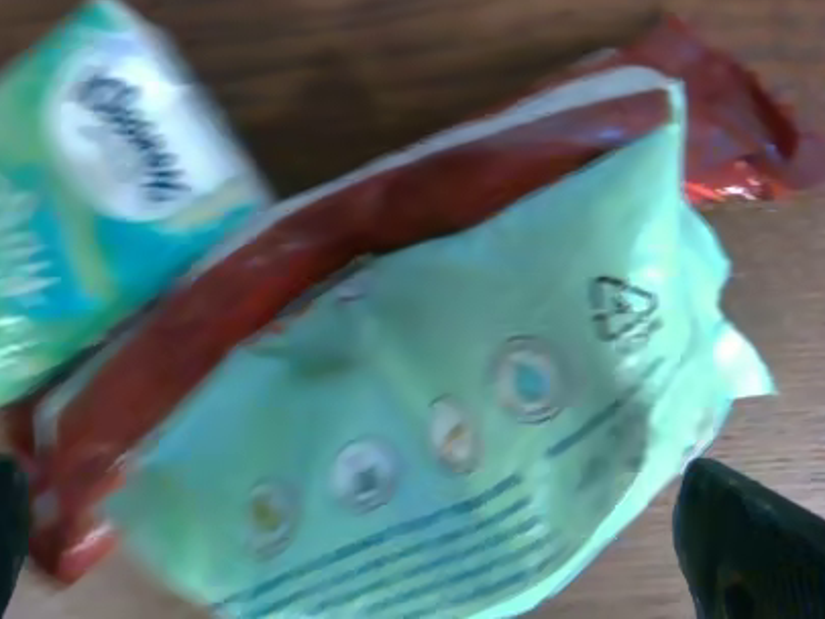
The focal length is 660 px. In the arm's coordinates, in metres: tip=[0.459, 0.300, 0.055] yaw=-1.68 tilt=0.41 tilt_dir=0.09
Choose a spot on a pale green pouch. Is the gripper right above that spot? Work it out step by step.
Pale green pouch: at (496, 394)
Spot straight below the gripper: (352, 472)
Offset right in the picture ≈ 0.022 m
Offset up in the picture ≈ 0.013 m
Picture right, in the arm's axes = (cos(yaw), sin(yaw)) = (cos(-1.68), sin(-1.68)) = (-0.109, -0.994)
Picture up, in the arm's axes = (-sin(yaw), cos(yaw)) = (0.994, -0.109)
Move = offset right × picture right + offset up × picture up = 0.022 × (-0.109, -0.994) + 0.013 × (0.994, -0.109) = (0.011, -0.023) m
Goal = tip + move = (0.459, 0.300) + (0.011, -0.023) = (0.470, 0.277) m
Distance to move = √(0.011² + (-0.023)²) = 0.025 m
Lined up (within 0.02 m)? 0.025 ≥ 0.02, so no
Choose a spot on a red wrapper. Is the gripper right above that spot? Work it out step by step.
Red wrapper: at (294, 263)
Spot straight below the gripper: (352, 472)
Offset right in the picture ≈ -0.012 m
Offset up in the picture ≈ 0.031 m
Picture right, in the arm's axes = (cos(yaw), sin(yaw)) = (cos(-1.68), sin(-1.68)) = (-0.109, -0.994)
Picture up, in the arm's axes = (-sin(yaw), cos(yaw)) = (0.994, -0.109)
Move = offset right × picture right + offset up × picture up = -0.012 × (-0.109, -0.994) + 0.031 × (0.994, -0.109) = (0.032, 0.009) m
Goal = tip + move = (0.459, 0.300) + (0.032, 0.009) = (0.491, 0.309) m
Distance to move = √(0.032² + 0.009²) = 0.033 m
Lined up (within 0.02 m)? 0.033 ≥ 0.02, so no
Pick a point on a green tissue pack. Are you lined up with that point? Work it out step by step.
Green tissue pack: at (37, 192)
Spot straight below the gripper: (352, 472)
Offset right in the picture ≈ -0.065 m
Offset up in the picture ≈ 0.044 m
Picture right, in the arm's axes = (cos(yaw), sin(yaw)) = (cos(-1.68), sin(-1.68)) = (-0.109, -0.994)
Picture up, in the arm's axes = (-sin(yaw), cos(yaw)) = (0.994, -0.109)
Move = offset right × picture right + offset up × picture up = -0.065 × (-0.109, -0.994) + 0.044 × (0.994, -0.109) = (0.051, 0.060) m
Goal = tip + move = (0.459, 0.300) + (0.051, 0.060) = (0.510, 0.360) m
Distance to move = √(0.051² + 0.060²) = 0.079 m
Lined up (within 0.02 m)? 0.079 ≥ 0.02, so no
